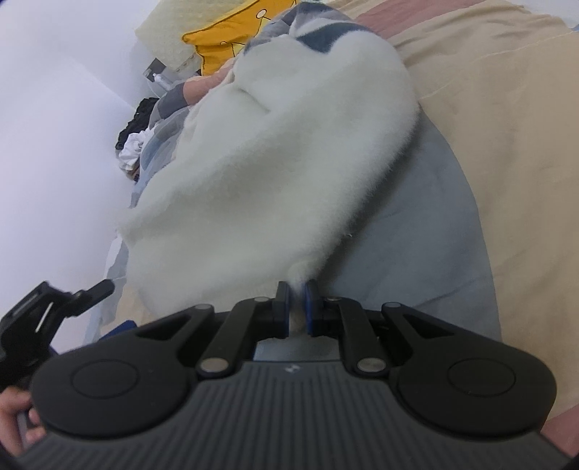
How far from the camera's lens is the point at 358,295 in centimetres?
15.5

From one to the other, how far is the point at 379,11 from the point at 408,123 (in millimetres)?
380

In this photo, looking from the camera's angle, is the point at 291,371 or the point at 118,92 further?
the point at 118,92

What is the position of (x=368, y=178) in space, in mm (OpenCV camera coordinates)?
(47, -29, 166)

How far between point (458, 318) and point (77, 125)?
1.752 metres

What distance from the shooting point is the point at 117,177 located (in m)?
1.257

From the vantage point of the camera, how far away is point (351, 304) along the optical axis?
95 millimetres

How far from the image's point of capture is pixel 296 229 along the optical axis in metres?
0.164

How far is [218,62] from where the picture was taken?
2.936 feet

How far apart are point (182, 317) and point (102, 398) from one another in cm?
4.6

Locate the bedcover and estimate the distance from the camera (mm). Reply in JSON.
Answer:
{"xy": [427, 231], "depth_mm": 144}

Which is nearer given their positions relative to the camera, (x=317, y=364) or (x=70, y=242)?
(x=317, y=364)

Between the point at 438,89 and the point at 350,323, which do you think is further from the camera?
the point at 438,89

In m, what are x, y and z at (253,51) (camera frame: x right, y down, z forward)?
(-0.060, -0.247, 0.322)

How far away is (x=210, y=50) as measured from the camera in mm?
900

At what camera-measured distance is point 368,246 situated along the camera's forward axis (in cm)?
16.6

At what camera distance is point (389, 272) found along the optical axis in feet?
0.488

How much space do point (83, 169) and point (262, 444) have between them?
5.135 feet
